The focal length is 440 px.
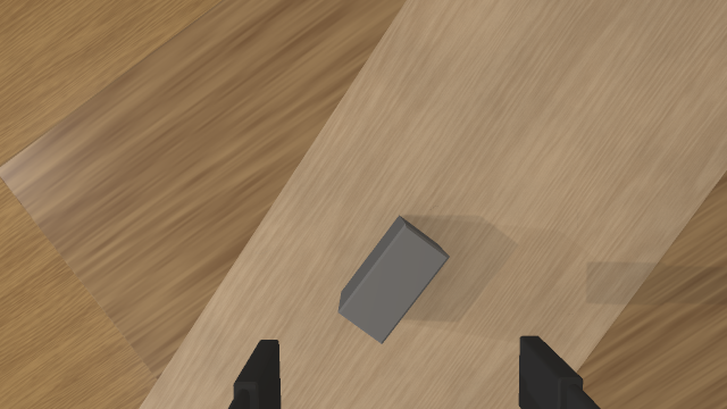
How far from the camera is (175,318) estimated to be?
26.5 centimetres

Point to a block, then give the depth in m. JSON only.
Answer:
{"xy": [391, 280], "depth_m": 0.222}

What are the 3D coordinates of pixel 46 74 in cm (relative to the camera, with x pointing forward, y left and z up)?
(92.3, 67.2, 27.5)

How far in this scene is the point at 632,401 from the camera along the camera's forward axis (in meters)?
0.270

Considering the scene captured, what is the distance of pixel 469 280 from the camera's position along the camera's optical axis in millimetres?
262

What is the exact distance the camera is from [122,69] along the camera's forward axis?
3.027 ft

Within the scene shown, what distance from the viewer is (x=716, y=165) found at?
25.6 cm

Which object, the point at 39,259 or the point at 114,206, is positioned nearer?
the point at 114,206

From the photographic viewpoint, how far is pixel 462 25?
249 mm

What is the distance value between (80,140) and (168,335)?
12.7cm

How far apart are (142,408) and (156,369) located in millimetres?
26

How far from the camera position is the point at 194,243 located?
0.261 metres

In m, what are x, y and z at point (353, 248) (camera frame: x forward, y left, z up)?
(0.261, 0.006, -0.026)

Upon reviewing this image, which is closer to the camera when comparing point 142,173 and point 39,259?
point 142,173

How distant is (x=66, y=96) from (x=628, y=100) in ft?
3.441

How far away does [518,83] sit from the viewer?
25.2 cm

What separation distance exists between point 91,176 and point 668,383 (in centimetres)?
37.1
